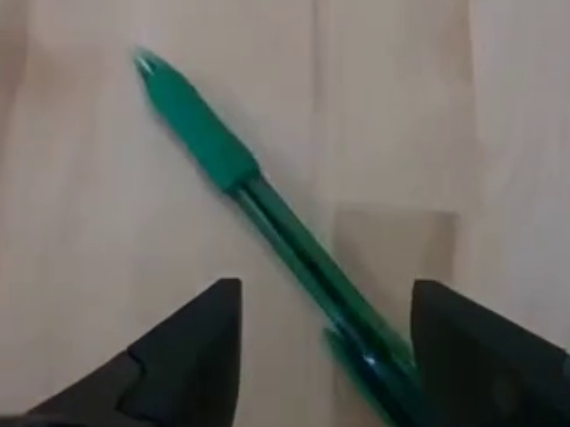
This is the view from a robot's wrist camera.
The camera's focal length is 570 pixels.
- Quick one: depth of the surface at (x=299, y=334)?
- 5.3 in
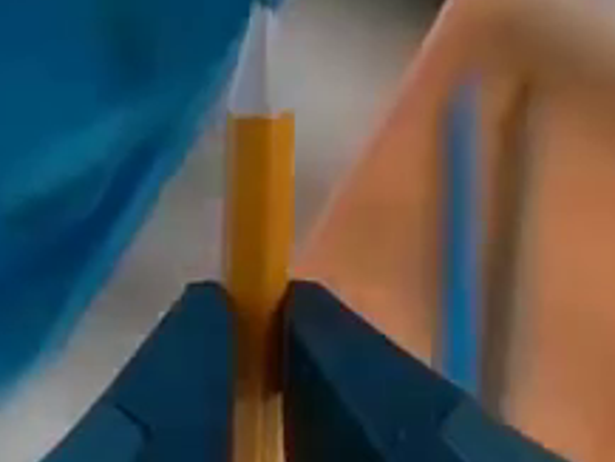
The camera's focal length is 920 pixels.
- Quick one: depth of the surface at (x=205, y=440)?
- 2.7 in
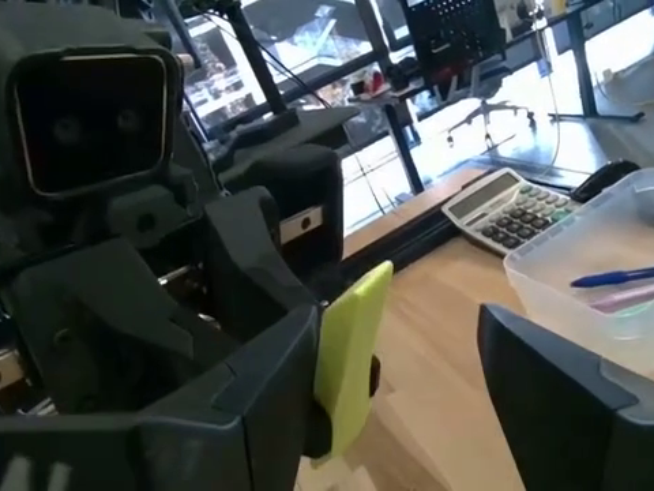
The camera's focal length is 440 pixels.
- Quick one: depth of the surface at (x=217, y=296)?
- 5.7 in
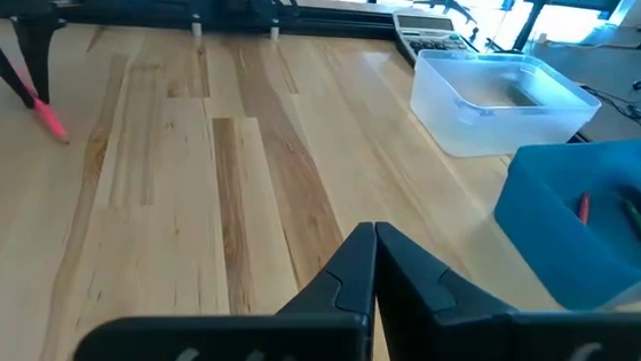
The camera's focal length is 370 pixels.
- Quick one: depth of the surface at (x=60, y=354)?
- 8.0 in
